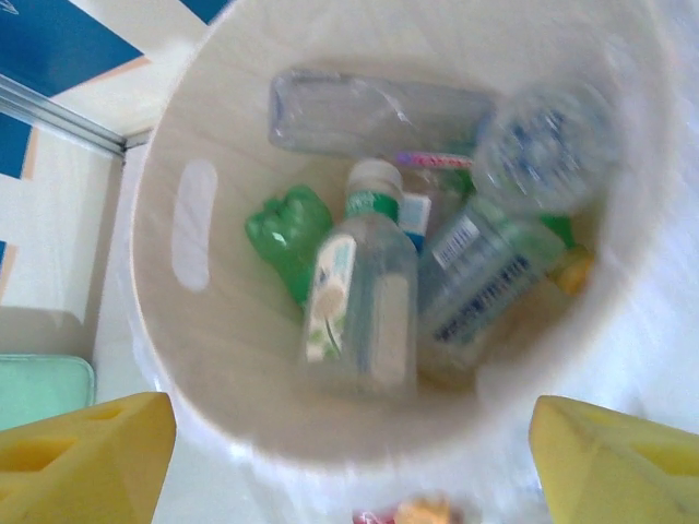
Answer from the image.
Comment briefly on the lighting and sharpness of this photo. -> Brightly lit, somewhat washed out and blurry
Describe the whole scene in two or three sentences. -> The camera looks down into a round, off-white bin holding several empty bottles, most of them clear and one green and crumpled. Yellow gripper fingers show at the lower left and lower right edges. Around the bin are a pale surface, a mint-green object at the left and a blue and white patterned area at the upper left.
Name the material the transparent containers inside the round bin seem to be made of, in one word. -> Plastic
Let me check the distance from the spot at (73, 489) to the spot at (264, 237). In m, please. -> 0.248
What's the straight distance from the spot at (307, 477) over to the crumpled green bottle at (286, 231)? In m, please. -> 0.175
